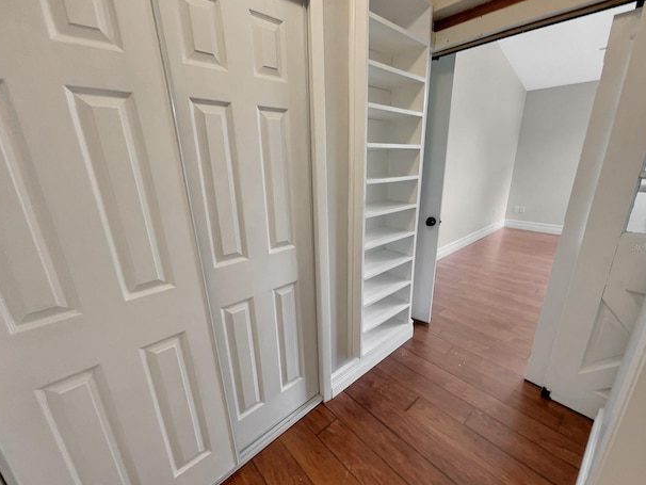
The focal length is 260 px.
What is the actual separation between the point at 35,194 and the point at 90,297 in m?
0.30

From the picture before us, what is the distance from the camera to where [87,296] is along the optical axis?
0.78 metres

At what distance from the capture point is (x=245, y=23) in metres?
0.94

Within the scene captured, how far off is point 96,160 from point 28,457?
850mm

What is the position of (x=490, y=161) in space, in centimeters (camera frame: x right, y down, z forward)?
(288, -138, 443)

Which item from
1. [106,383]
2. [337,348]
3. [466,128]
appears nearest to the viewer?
[106,383]

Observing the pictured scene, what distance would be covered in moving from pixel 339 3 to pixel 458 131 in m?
2.92

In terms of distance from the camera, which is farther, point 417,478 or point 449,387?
point 449,387

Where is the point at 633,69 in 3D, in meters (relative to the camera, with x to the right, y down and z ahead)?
(1.32, -0.73, 1.09)

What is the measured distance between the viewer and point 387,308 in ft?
6.51

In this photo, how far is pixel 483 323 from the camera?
2.32 meters

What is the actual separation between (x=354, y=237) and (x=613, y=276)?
4.20 feet

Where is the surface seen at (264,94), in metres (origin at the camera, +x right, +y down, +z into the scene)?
(-0.22, -0.57, 1.03)

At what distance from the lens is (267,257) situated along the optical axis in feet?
3.88

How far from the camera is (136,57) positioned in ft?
2.50

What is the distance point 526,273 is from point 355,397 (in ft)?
9.84

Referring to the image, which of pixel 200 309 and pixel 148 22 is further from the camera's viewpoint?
pixel 200 309

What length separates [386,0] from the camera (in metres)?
1.42

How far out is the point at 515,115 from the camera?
188 inches

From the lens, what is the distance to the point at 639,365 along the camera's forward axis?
0.60m

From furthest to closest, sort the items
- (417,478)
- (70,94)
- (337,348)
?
1. (337,348)
2. (417,478)
3. (70,94)

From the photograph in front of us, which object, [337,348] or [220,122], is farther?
[337,348]

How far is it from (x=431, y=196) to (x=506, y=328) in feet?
4.49
